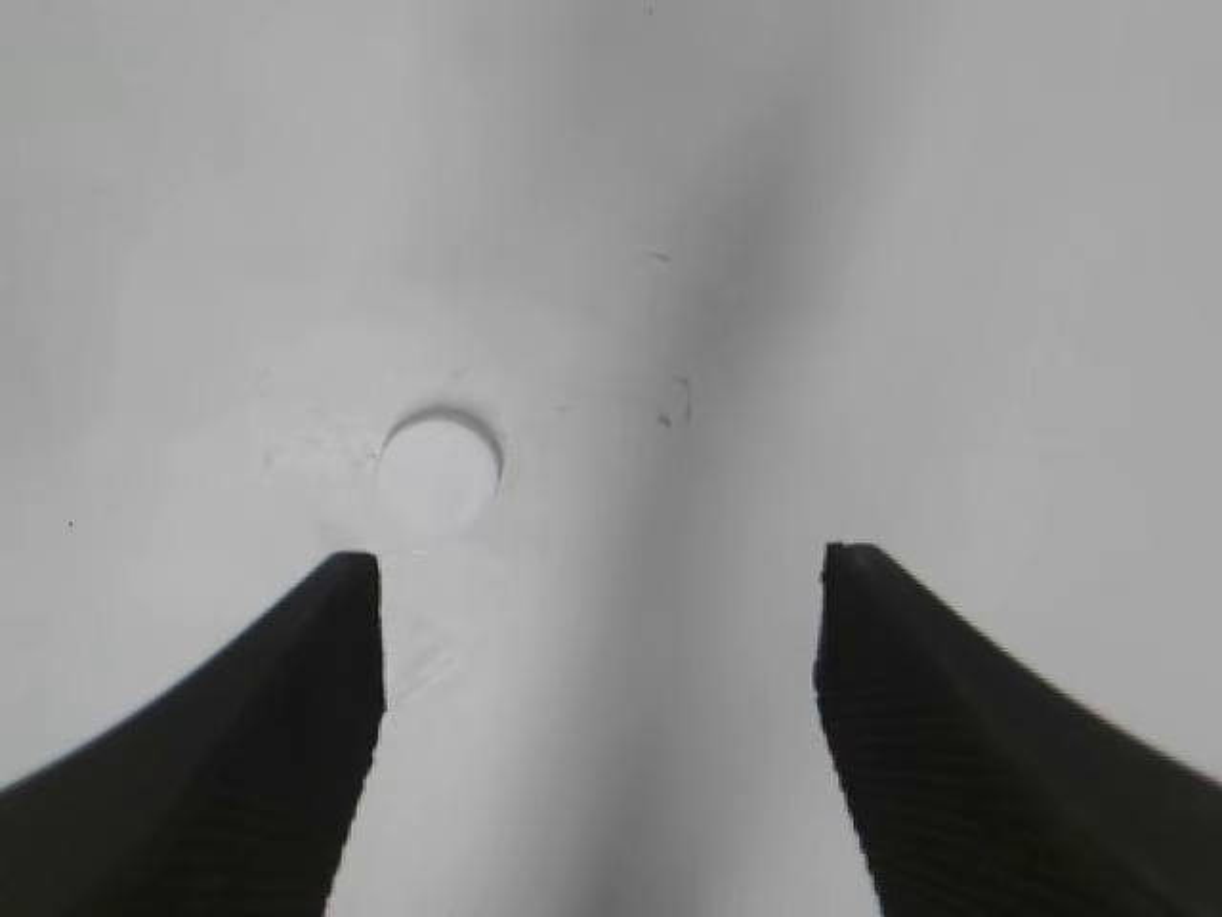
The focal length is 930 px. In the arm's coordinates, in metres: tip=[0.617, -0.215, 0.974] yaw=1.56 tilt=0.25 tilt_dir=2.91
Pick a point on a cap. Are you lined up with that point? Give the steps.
Cap: pixel (442, 465)
Spot straight below the gripper: (563, 393)
Error right in the picture ≈ -0.041 m
Error up in the picture ≈ -0.022 m
Picture right, in the arm's axes = (cos(yaw), sin(yaw)) = (cos(1.56), sin(1.56)) = (0.011, 1.000)
Picture up, in the arm's axes = (-sin(yaw), cos(yaw)) = (-1.000, 0.011)
Move = error right × picture right + error up × picture up = -0.041 × (0.011, 1.000) + (-0.022) × (-1.000, 0.011) = (0.022, -0.041) m
Goal = tip + move = (0.617, -0.215) + (0.022, -0.041) = (0.639, -0.256) m
Length of the move = √(0.022² + (-0.041)²) = 0.047 m
Lined up (within 0.02 m)? 0.047 ≥ 0.02, so no
